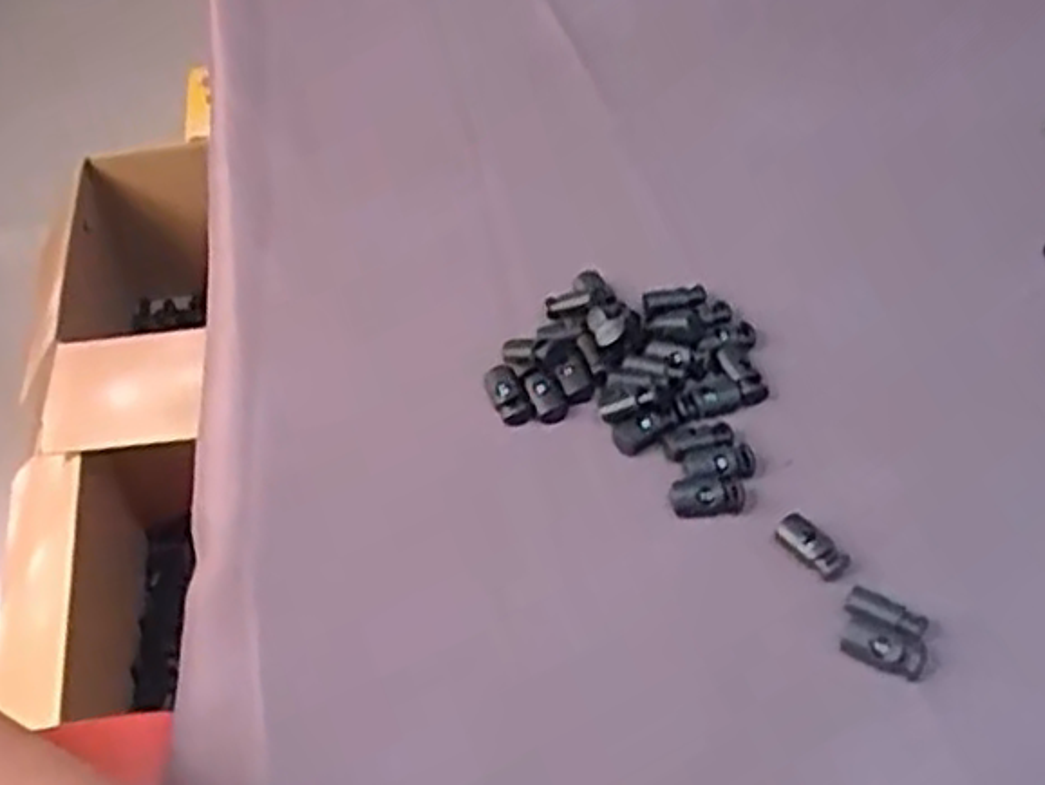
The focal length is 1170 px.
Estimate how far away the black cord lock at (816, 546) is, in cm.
33.4
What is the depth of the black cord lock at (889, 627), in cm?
31.3
